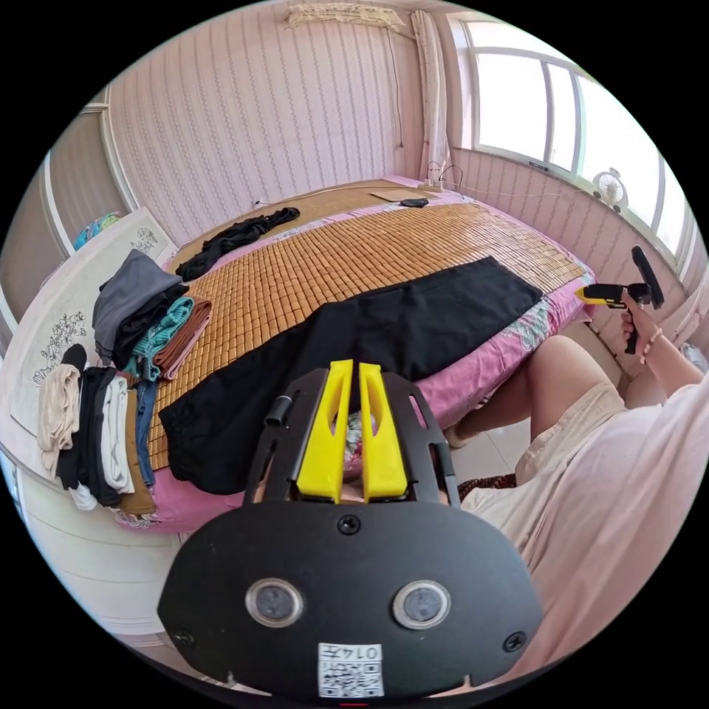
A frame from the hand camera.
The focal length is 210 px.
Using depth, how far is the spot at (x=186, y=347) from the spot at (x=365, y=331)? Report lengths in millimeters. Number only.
585
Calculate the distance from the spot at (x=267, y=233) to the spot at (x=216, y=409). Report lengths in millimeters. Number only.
1121
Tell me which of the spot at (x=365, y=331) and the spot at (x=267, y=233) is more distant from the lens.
spot at (x=267, y=233)
